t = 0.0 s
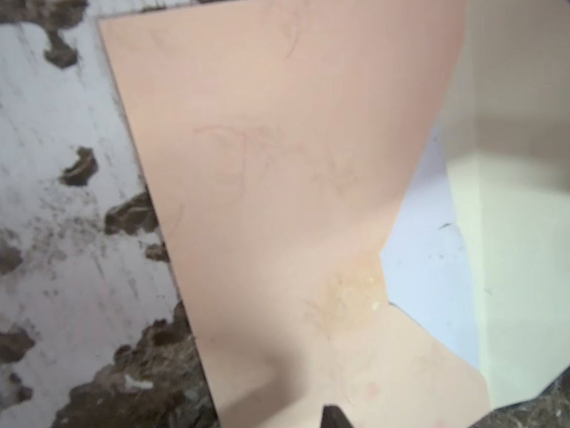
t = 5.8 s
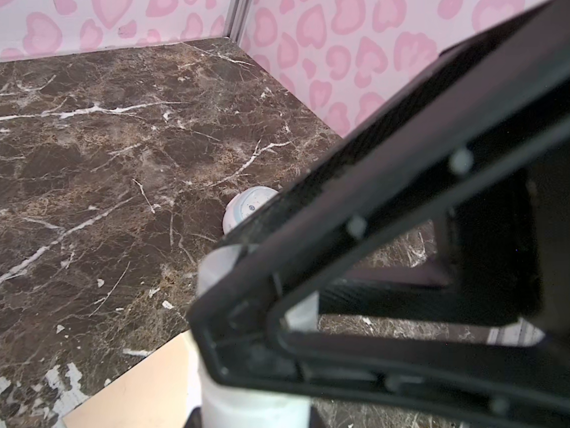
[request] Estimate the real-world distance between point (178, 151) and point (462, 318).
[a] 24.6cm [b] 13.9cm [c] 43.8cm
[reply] c
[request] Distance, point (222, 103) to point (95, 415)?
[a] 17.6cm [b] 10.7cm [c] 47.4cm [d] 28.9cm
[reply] c
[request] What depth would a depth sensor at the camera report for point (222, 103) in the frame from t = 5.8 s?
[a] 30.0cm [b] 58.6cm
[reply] b
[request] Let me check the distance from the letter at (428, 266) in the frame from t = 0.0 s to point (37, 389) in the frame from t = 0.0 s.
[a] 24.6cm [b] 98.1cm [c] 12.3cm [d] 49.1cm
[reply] c
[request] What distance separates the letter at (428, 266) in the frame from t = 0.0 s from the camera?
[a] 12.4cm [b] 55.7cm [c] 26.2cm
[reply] a
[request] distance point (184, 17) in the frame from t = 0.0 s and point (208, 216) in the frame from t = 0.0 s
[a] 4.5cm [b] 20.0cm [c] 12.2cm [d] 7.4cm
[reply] a
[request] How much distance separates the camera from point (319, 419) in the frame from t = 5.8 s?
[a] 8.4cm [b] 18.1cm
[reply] a
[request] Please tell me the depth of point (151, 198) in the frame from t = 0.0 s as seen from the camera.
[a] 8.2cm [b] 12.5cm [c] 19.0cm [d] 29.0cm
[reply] a
